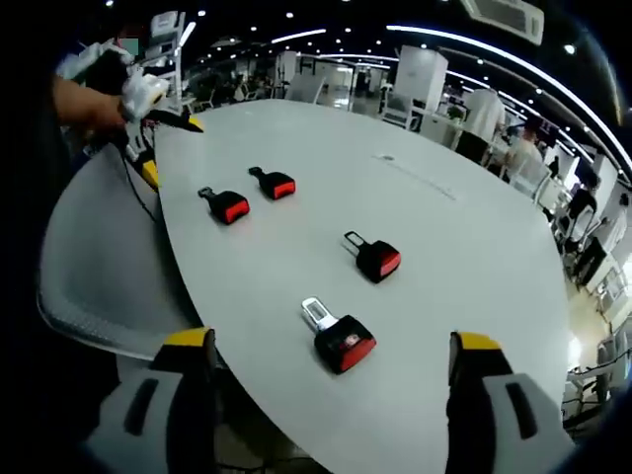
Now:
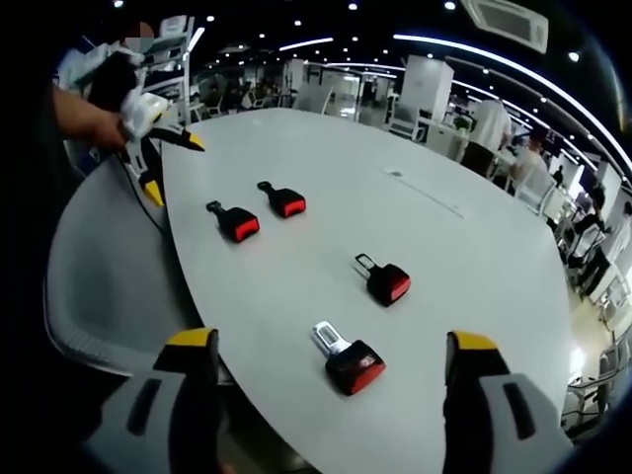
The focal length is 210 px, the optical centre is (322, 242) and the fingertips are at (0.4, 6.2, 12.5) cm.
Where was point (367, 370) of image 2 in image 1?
[355, 348]
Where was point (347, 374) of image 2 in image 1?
[336, 351]
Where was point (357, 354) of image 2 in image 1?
[345, 330]
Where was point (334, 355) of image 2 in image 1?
[321, 330]
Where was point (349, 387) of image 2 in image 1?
[338, 365]
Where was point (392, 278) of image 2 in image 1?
[382, 255]
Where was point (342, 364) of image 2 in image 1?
[331, 340]
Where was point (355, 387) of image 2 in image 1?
[345, 365]
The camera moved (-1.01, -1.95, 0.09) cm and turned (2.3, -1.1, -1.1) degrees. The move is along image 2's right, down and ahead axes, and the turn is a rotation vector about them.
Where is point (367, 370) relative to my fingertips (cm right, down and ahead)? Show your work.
Match in image 1: (355, 348)
Lens distortion: too large to triangulate
Estimated depth ≈ 17.7 cm
Right of the camera ≈ 4.5 cm
Down from the camera ≈ 12.7 cm
Offset = (right, down, depth) - fingertips = (4.5, 12.7, 17.7) - (0.4, 6.2, 12.5) = (4.1, 6.5, 5.2) cm
Between the fingers? no
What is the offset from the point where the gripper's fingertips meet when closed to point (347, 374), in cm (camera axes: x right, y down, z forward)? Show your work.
Match in image 1: (336, 351)
Lens distortion: too large to triangulate
Estimated depth ≈ 17.4 cm
Right of the camera ≈ 2.4 cm
Down from the camera ≈ 12.8 cm
Offset = (right, down, depth) - fingertips = (2.4, 12.8, 17.4) - (0.4, 6.2, 12.5) = (2.0, 6.6, 4.9) cm
Between the fingers? no
